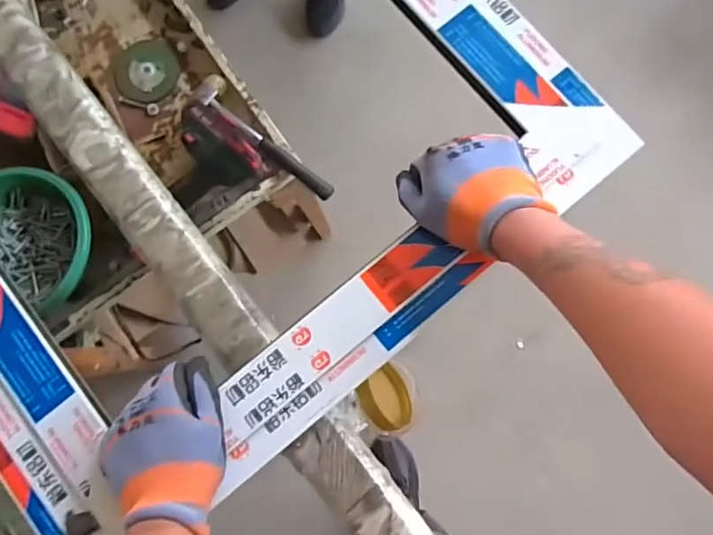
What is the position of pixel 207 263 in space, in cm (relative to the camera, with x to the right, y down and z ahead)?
(-15.6, -0.5, 53.4)

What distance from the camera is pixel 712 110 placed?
1.66 metres

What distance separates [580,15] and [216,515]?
6.211 ft

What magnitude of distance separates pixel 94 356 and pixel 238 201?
0.51 m

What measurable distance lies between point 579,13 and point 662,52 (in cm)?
30.3

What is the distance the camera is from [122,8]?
33.03 inches

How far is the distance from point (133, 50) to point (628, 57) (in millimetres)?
1654

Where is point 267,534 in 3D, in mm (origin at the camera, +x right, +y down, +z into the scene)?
(-205, 612, 1190)

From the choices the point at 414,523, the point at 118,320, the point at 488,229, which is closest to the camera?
the point at 488,229

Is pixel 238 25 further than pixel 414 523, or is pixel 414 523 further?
pixel 238 25

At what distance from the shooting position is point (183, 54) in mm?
820

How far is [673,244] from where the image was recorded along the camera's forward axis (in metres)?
1.84

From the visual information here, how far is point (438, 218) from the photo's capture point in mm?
436

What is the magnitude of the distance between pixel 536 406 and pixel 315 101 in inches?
41.26

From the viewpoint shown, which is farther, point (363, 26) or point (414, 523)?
point (363, 26)

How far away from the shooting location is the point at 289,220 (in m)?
1.07

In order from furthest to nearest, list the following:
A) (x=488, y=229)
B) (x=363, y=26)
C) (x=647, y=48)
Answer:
1. (x=647, y=48)
2. (x=363, y=26)
3. (x=488, y=229)

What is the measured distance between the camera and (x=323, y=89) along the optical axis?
4.905 ft

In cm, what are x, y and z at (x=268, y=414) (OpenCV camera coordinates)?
(-7.7, 12.7, 44.7)

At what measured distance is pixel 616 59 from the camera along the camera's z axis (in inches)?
70.43

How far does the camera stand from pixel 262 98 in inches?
57.63

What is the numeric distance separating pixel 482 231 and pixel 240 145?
40.7cm

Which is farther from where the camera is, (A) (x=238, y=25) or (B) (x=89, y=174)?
(A) (x=238, y=25)
